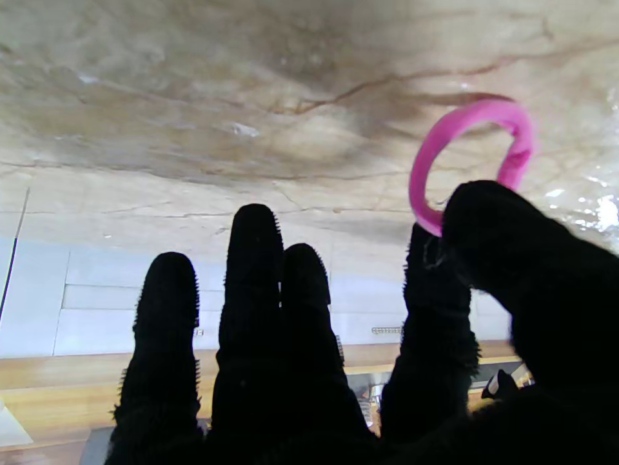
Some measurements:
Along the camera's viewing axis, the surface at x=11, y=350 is 360 millimeters out.
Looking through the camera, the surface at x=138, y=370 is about 102 millimeters away.
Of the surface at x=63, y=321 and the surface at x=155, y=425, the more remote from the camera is the surface at x=63, y=321.
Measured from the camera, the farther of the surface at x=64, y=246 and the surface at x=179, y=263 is the surface at x=64, y=246.
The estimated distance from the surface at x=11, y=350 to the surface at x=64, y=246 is 116 millimeters.
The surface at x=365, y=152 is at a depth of 135 millimeters.
